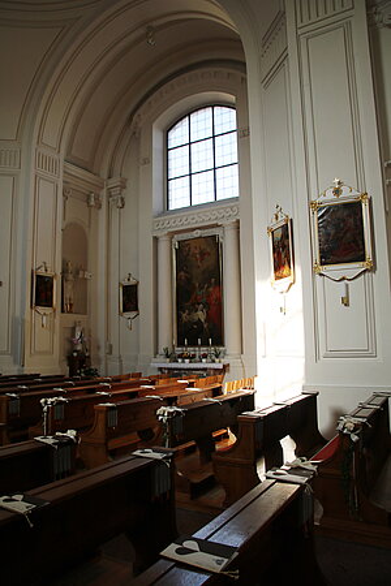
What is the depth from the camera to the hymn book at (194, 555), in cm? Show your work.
Edge pixels: (167, 545), (231, 562)
Actual size across the line of sight ≈ 21.1 cm
Size in pixels = √((231 − 167)² + (562 − 545)²) = 66 px
Focal length ≈ 450 px
Distance = focal length × actual size ÷ size in pixels = 450 × 21.1 ÷ 66 = 143.9 cm
